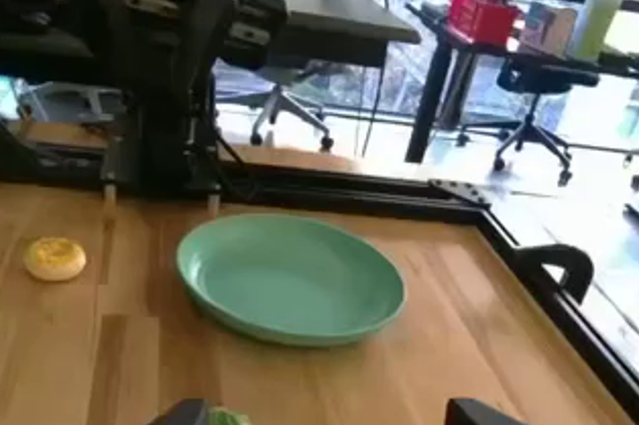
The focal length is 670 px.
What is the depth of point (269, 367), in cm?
49.9
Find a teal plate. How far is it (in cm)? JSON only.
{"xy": [285, 277], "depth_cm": 60.6}
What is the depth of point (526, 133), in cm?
357.1
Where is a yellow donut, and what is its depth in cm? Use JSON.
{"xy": [53, 255], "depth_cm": 54.8}
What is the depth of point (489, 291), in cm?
64.9
